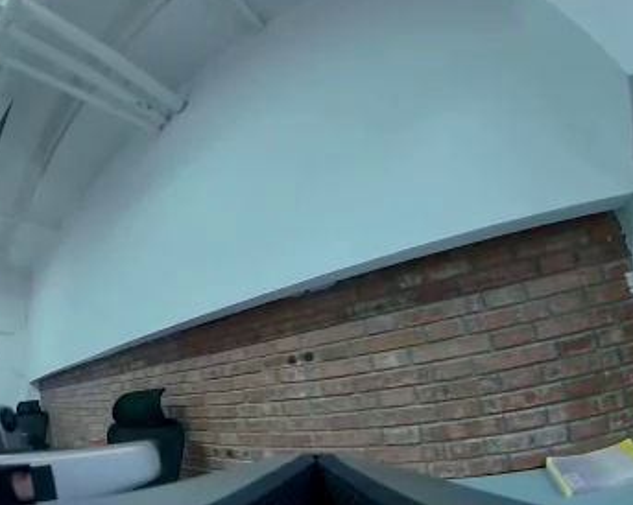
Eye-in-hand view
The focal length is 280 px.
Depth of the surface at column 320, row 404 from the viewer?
82.9 centimeters.

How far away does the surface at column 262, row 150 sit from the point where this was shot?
113.0 centimeters.

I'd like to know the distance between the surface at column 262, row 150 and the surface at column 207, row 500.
119.5 centimeters.

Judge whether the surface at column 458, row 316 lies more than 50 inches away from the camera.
No.

